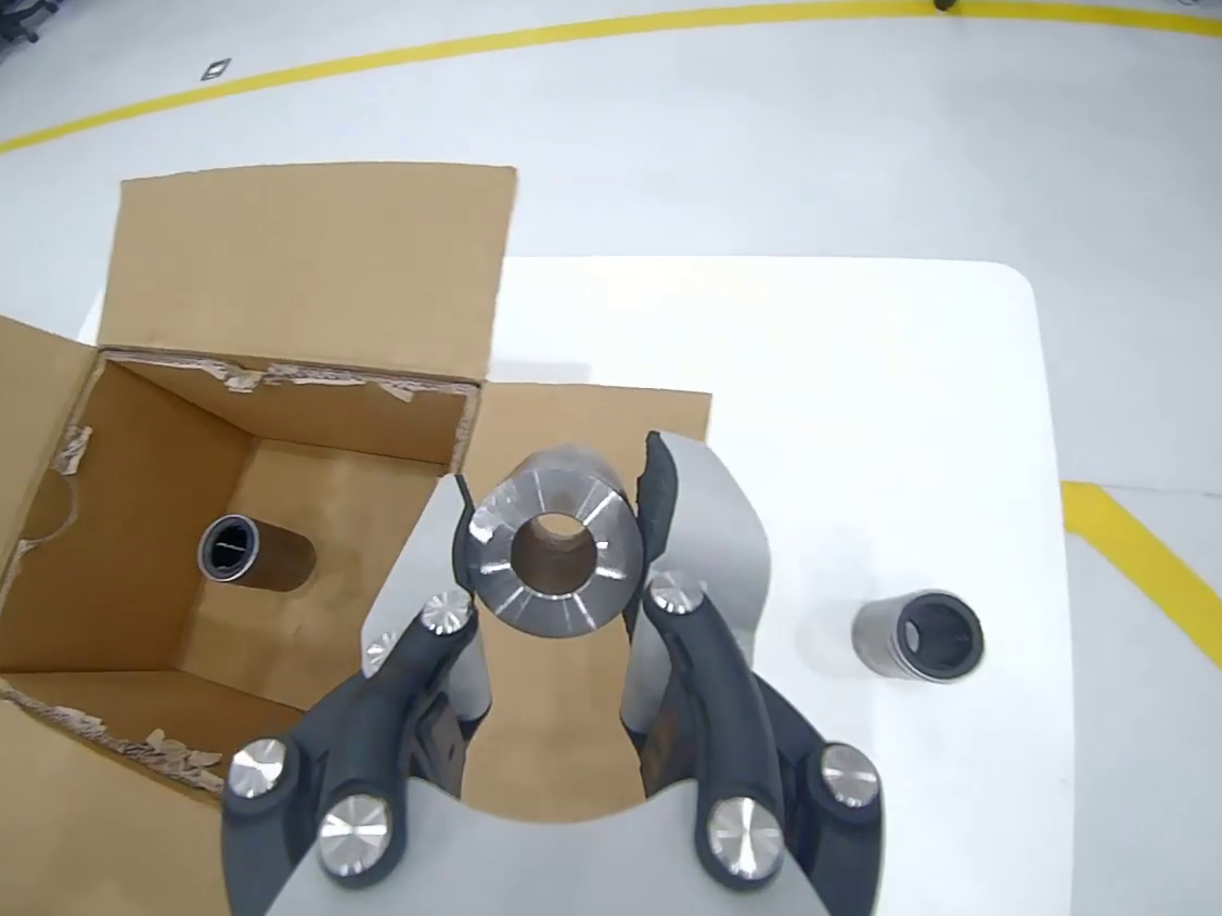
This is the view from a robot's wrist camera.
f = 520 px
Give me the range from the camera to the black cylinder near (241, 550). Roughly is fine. About 398 mm.
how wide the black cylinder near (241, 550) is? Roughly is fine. 49 mm
